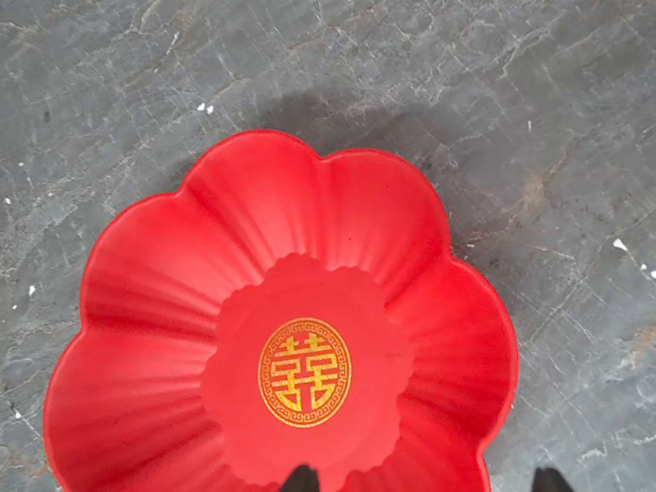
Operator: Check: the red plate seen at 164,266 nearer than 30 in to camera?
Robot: Yep
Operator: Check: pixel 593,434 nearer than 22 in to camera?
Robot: Yep
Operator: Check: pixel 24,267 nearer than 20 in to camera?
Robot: Yep
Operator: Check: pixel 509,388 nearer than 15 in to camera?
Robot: Yep
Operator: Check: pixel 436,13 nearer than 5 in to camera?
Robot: Nope
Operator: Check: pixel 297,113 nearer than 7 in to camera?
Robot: Nope
